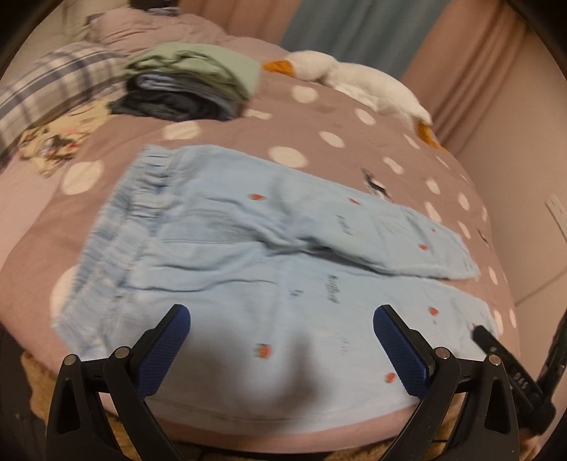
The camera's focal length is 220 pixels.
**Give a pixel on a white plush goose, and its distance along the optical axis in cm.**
(354,81), 65.7 centimetres

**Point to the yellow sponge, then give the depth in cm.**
There isn't a yellow sponge in this view.

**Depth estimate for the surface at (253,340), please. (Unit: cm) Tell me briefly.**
Maybe 16.4 centimetres.

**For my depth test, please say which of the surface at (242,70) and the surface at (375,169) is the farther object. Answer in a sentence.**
It would be the surface at (375,169).

